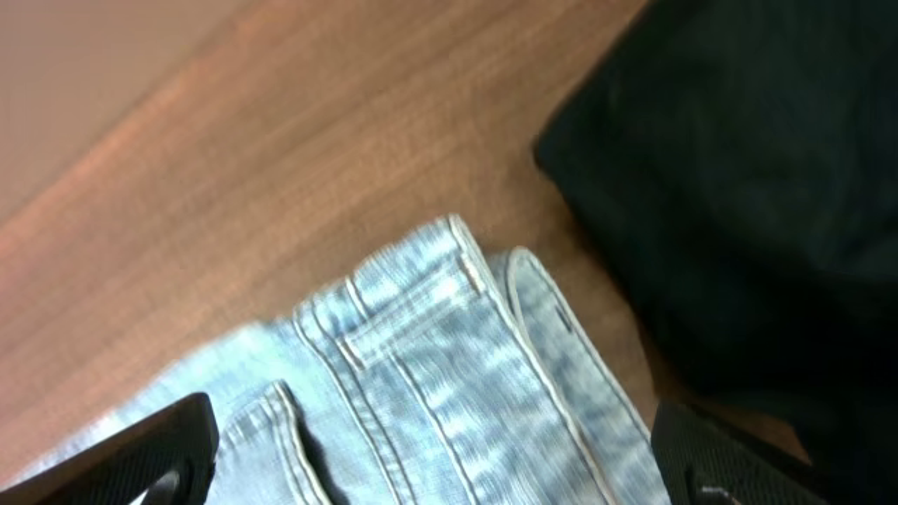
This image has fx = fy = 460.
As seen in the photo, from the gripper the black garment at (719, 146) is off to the right.
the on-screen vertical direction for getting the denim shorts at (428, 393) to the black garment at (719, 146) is up
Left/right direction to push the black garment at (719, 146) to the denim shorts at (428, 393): left.
